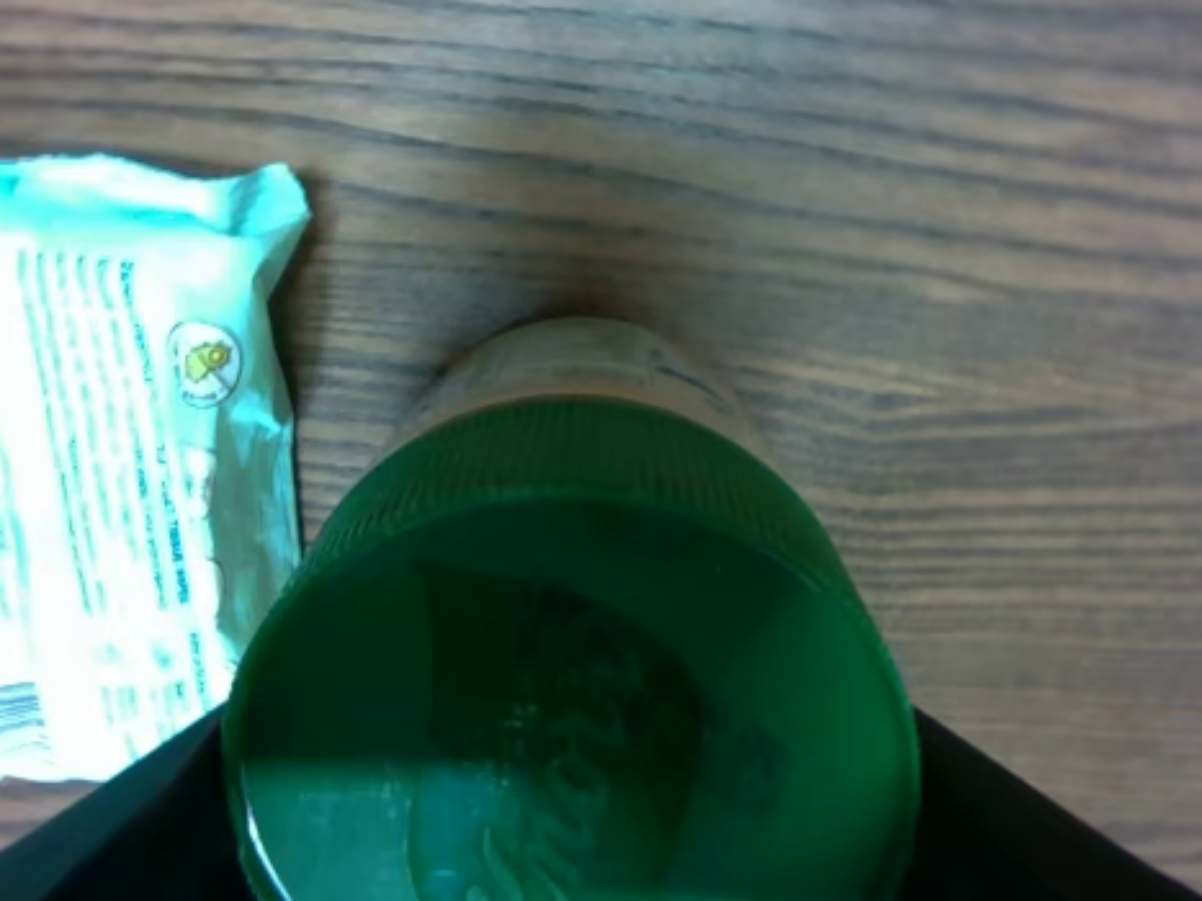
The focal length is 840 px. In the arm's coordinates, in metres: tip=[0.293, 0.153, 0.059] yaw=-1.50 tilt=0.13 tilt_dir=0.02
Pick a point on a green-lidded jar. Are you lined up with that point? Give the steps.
Green-lidded jar: pixel (572, 709)
Where the gripper would land: (578, 514)
Error right in the image ≈ -0.001 m
Error up in the image ≈ 0.020 m, after correcting for the viewing angle (in raw pixels, the point is below the landing spot)
Image right, in the arm's axes = (cos(yaw), sin(yaw)) = (cos(-1.50), sin(-1.50)) = (0.071, -0.997)
Image up, in the arm's axes = (-sin(yaw), cos(yaw)) = (0.997, 0.071)
Move = error right × image right + error up × image up = -0.001 × (0.071, -0.997) + 0.020 × (0.997, 0.071) = (0.020, 0.002) m
New position = tip + move = (0.293, 0.153) + (0.020, 0.002) = (0.313, 0.155) m
Length of the move = √(0.020² + 0.002²) = 0.02010 m
Lined up (within 0.02 m)? 0.02010 ≥ 0.02, so no
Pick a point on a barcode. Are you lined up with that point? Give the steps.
Barcode: pixel (6, 706)
Where the gripper would land: (578, 514)
Error right in the image ≈ -0.103 m
Error up in the image ≈ -0.030 m
Image right, in the arm's axes = (cos(yaw), sin(yaw)) = (cos(-1.50), sin(-1.50)) = (0.071, -0.997)
Image up, in the arm's axes = (-sin(yaw), cos(yaw)) = (0.997, 0.071)
Move = error right × image right + error up × image up = -0.103 × (0.071, -0.997) + (-0.030) × (0.997, 0.071) = (-0.037, 0.101) m
New position = tip + move = (0.293, 0.153) + (-0.037, 0.101) = (0.256, 0.254) m
Length of the move = √((-0.037)² + 0.101²) = 0.108 m
Lined up (within 0.02 m)? 0.108 ≥ 0.02, so no
